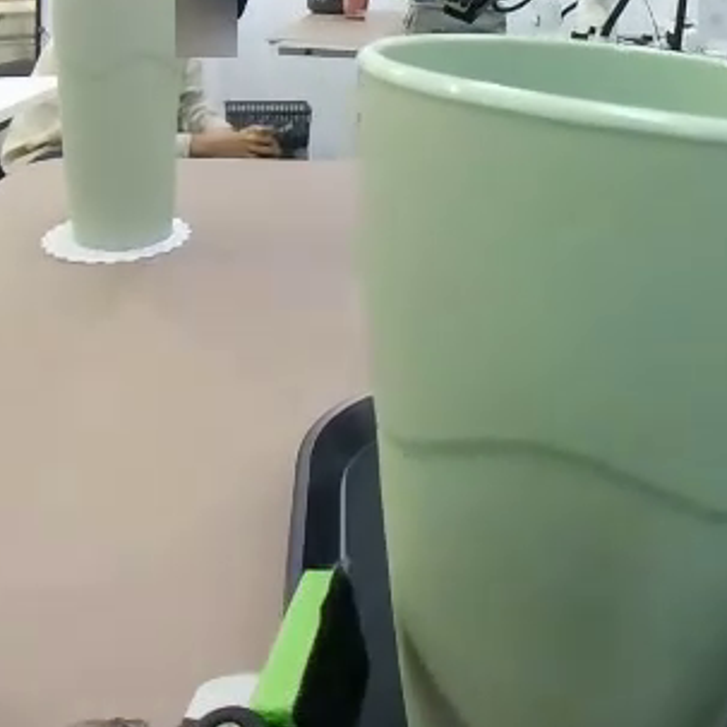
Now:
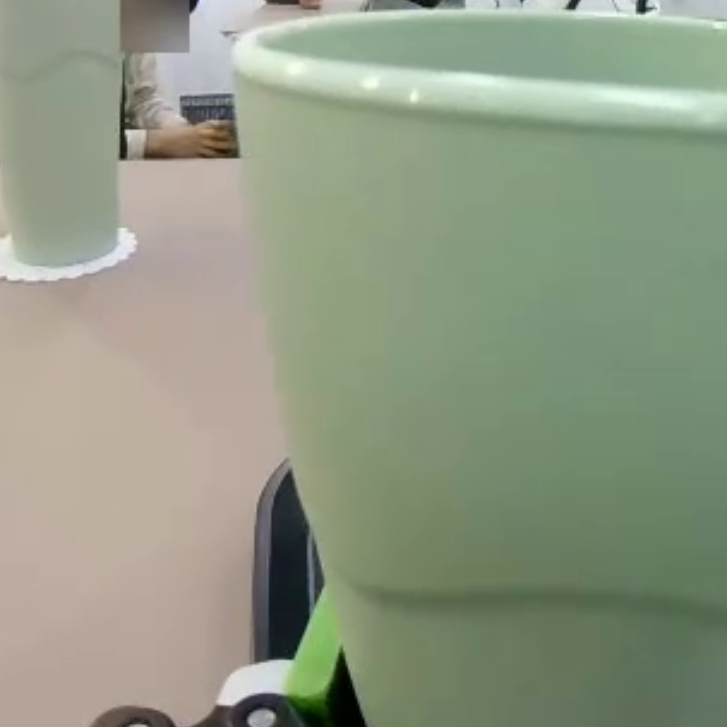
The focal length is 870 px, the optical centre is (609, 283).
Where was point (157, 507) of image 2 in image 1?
[207, 455]
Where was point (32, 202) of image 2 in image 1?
[94, 191]
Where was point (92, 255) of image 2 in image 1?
[148, 241]
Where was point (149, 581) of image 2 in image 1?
[199, 515]
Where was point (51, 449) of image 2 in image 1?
[112, 406]
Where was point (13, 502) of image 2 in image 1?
[76, 448]
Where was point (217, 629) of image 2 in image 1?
[256, 555]
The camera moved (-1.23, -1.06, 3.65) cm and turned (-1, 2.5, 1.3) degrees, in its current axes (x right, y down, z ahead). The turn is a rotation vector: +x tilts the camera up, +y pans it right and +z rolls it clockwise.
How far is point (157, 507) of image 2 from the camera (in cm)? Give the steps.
Same point in image 1: (207, 455)
Lens distortion: too large to triangulate
Estimated depth ~ 24.3 cm
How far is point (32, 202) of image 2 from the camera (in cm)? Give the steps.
Same point in image 1: (94, 191)
Lens distortion: too large to triangulate
Estimated depth ~ 37.8 cm
